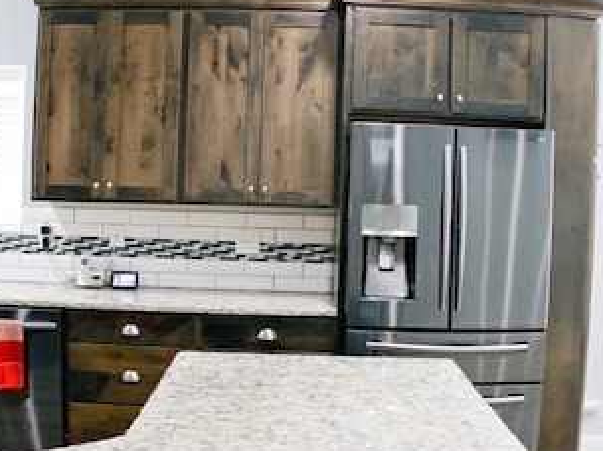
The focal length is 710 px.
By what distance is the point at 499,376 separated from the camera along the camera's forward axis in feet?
10.7

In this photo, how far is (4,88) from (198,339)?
1.84 metres

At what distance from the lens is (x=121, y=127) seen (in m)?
3.48

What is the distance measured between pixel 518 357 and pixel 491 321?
0.73ft

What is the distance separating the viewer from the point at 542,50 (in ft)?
10.9

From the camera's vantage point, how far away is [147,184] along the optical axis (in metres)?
3.49

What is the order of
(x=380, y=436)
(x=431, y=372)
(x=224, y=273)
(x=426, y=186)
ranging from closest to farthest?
(x=380, y=436) → (x=431, y=372) → (x=426, y=186) → (x=224, y=273)

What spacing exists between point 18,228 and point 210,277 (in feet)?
3.59

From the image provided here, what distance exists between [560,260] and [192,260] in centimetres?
189

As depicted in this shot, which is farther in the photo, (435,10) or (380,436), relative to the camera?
(435,10)

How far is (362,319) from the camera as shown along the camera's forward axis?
3.21 m

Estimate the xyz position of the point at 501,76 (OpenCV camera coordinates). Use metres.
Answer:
(0.94, -0.70, 3.32)

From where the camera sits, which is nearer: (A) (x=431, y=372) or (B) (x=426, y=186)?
(A) (x=431, y=372)

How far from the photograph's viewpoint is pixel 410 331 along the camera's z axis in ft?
10.5

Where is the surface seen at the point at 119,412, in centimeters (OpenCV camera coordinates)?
(-84, 87, 328)

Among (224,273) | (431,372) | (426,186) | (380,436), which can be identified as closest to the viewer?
(380,436)

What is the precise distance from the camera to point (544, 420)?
3413mm

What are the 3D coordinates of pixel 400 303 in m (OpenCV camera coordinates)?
(0.45, 0.35, 3.20)

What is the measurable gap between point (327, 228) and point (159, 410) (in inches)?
90.2

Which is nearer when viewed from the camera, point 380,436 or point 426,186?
point 380,436

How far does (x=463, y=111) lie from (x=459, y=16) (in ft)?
1.46

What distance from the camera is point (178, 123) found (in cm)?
347

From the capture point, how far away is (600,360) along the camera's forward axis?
4.02 m
